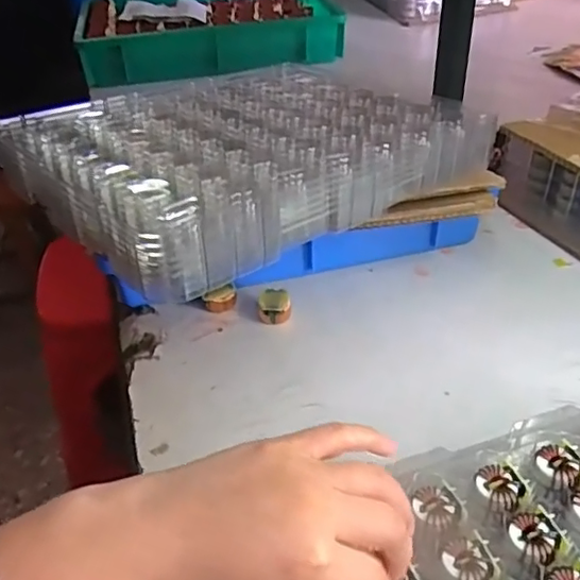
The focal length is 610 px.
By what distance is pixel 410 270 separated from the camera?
57.6 centimetres

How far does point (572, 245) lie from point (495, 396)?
0.22 metres

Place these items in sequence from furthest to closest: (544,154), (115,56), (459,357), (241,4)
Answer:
(241,4)
(115,56)
(544,154)
(459,357)

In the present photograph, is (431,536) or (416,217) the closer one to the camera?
(431,536)

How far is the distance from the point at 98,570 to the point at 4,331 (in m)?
1.69

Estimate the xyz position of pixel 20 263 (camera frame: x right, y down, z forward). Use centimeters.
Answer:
(-75.8, -7.3, 173.5)

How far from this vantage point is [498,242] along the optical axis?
1.996 feet

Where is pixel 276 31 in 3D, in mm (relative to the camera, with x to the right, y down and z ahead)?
(-21, -417, 988)

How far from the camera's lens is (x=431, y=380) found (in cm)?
47.8

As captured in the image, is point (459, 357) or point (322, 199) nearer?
point (322, 199)

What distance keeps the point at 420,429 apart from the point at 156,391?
0.662ft

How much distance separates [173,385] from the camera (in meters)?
0.48

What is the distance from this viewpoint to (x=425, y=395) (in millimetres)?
466

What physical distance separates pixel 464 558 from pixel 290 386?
0.20 m

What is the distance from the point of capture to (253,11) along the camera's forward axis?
111.9 centimetres

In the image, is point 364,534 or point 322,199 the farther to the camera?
point 322,199

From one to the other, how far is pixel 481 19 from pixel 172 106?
3.062 feet

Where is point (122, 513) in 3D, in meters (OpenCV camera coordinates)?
(-0.065, 0.087, 0.241)

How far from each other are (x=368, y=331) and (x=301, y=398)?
9.3 cm

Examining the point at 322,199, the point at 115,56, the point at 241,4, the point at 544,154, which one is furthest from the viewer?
the point at 241,4

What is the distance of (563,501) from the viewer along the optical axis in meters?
0.34

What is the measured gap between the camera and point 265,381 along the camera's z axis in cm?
48.3

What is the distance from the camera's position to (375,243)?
579 mm
